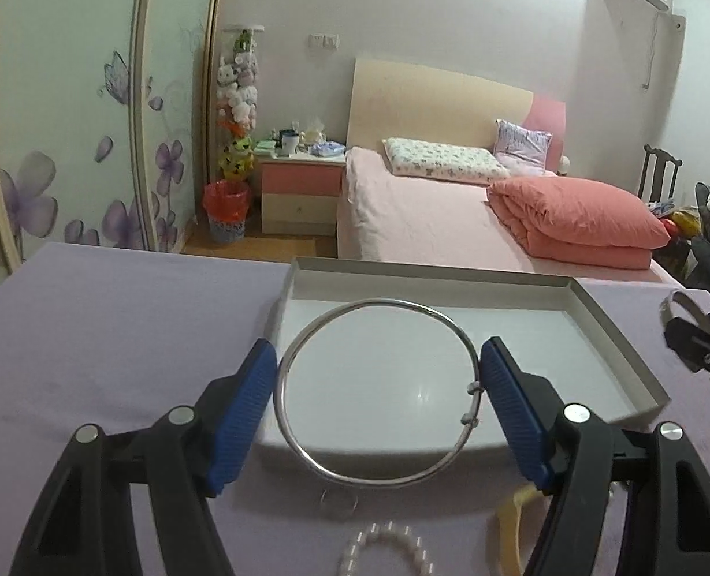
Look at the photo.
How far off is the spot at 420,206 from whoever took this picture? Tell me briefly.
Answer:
About 139.3 cm from the camera.
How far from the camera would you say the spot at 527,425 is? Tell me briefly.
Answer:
Close to 7.7 cm.
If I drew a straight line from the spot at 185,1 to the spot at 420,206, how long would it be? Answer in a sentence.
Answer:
They're about 153.5 cm apart.
